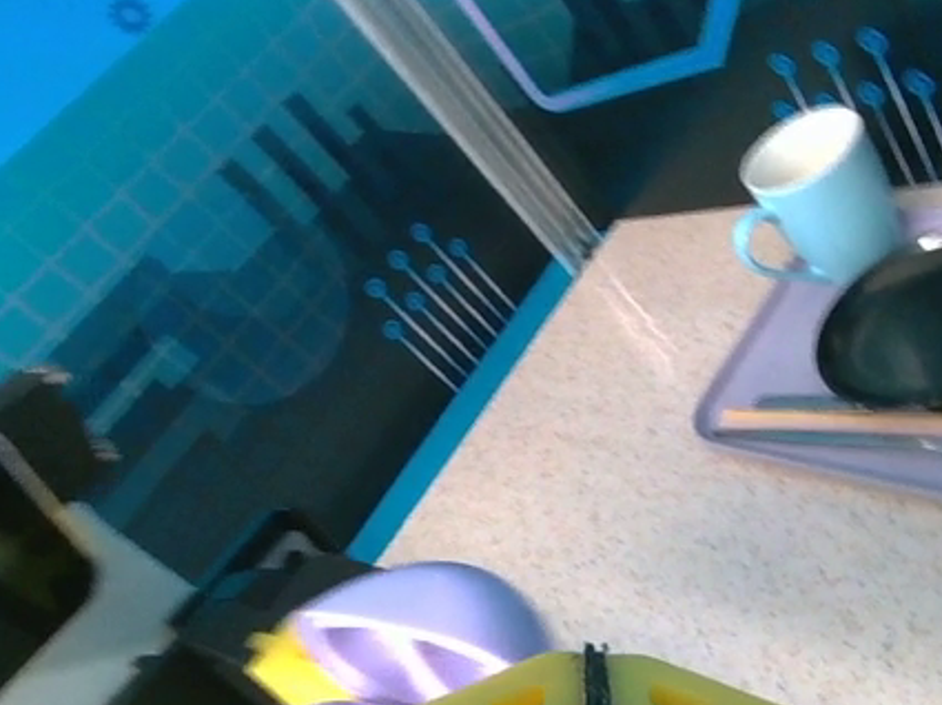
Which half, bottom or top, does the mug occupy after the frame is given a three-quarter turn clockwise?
top

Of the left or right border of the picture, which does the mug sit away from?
left

